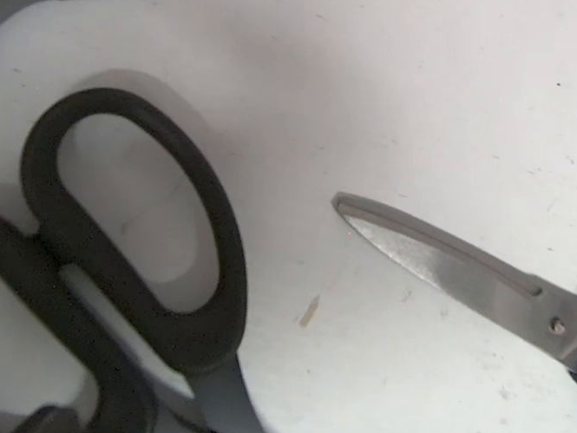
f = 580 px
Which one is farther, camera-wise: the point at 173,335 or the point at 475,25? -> the point at 475,25
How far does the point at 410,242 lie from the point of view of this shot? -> I'd say 16.9 centimetres.
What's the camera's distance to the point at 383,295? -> Depth: 16.9 centimetres.
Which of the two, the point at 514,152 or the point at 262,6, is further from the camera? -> The point at 514,152.
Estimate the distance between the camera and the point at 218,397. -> Approximately 14.9 centimetres.
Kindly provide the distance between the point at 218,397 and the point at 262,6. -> My estimate is 9.2 centimetres.
